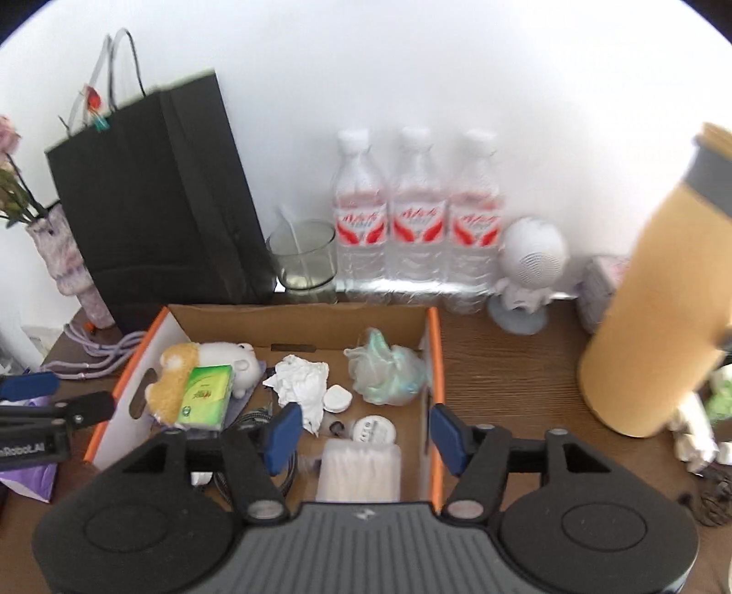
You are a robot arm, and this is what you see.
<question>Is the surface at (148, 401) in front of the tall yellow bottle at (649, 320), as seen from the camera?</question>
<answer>no</answer>
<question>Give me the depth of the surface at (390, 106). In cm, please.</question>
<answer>29.7 centimeters</answer>
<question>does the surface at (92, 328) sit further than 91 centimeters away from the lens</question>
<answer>no</answer>
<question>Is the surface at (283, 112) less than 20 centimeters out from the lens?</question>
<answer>no</answer>
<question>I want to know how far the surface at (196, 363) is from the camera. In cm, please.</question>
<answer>33.3 centimeters</answer>
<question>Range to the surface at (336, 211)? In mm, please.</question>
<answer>346 millimeters</answer>
